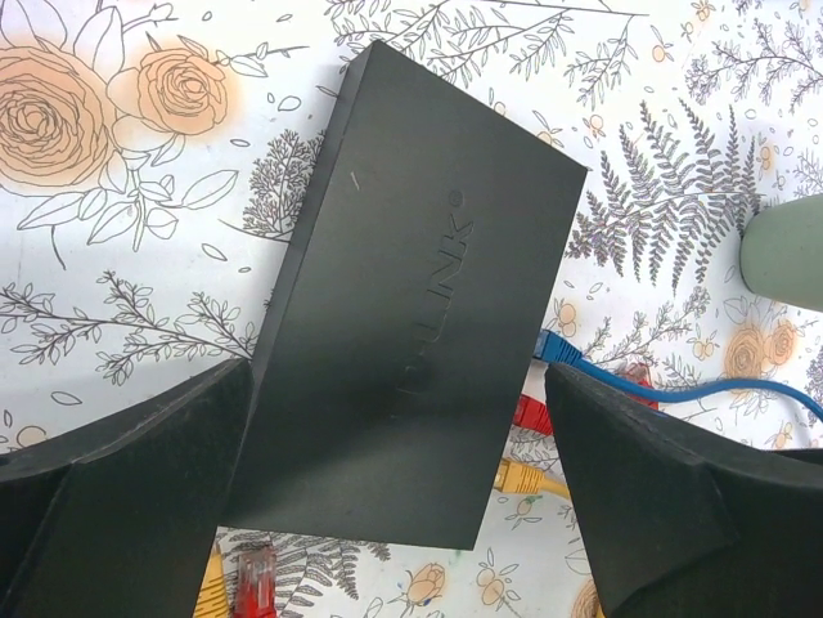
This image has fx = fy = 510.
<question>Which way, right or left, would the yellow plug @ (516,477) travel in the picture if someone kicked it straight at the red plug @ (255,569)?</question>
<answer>Left</answer>
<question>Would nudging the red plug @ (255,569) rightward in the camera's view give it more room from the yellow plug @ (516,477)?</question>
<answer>No</answer>
